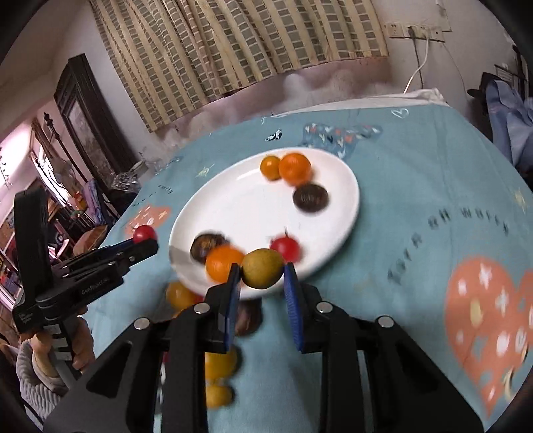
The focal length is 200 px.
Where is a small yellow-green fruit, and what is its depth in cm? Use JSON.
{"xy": [262, 268], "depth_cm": 12.1}
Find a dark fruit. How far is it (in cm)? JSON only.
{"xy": [248, 318], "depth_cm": 16.6}
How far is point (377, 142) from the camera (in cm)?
25.1
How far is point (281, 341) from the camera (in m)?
0.148
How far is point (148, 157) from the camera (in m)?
1.425
